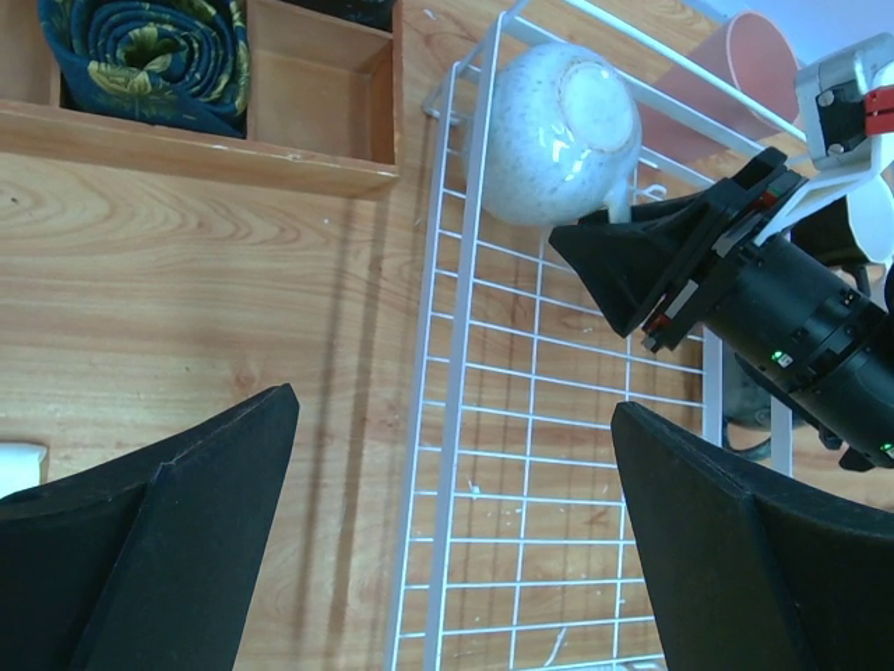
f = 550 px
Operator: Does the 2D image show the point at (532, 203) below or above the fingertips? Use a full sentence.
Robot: The point at (532, 203) appears above the fingertips in the 2D image.
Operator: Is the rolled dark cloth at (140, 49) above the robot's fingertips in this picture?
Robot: Yes.
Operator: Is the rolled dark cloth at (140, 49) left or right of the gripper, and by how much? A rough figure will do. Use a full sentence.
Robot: To be in line with the rolled dark cloth, the fingertips should slide 0.17 meters left.
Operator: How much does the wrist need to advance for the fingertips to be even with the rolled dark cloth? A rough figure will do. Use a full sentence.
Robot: Only counting the approach direction, the rolled dark cloth is forward of the fingertip plane by 0.21 meters.
